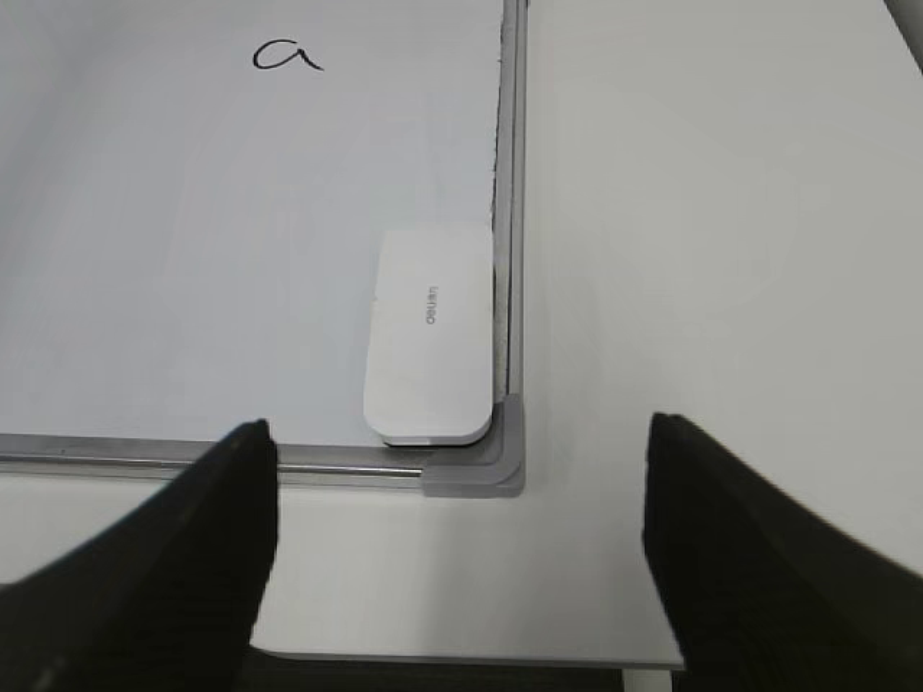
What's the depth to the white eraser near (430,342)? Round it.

The camera sees the white eraser near (430,342) at a depth of 35 centimeters.

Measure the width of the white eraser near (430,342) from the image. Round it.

Edge to edge, the white eraser near (430,342) spans 6 centimeters.

